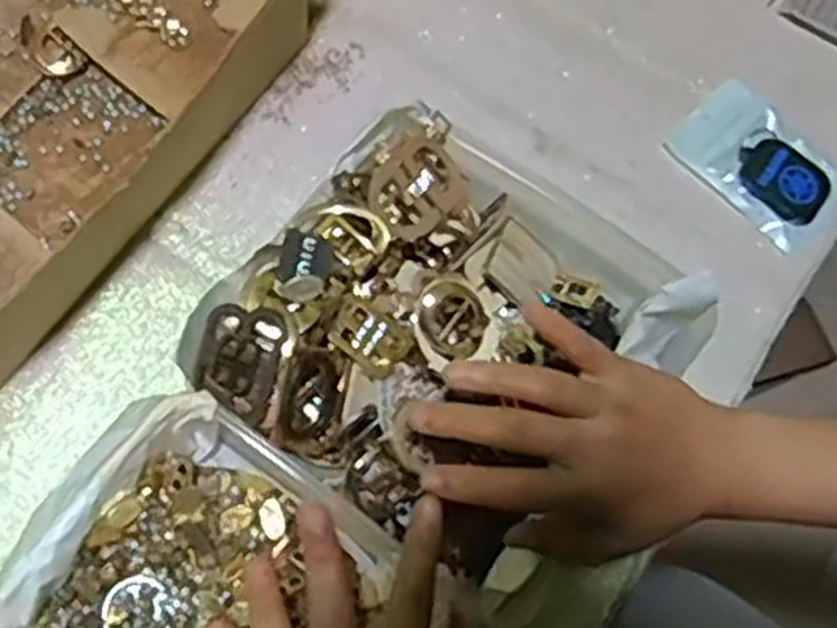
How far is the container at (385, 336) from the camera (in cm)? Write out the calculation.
Endpoints: (366, 132), (682, 375)
Actual size ≈ 19.9 cm
Size in the image = √((682 - 366)² + (375 - 132)²) = 399 px
Focal length ≈ 970 px
Distance = focal length × actual size / size in the image = 970 × 19.9 / 399 = 48.4 cm
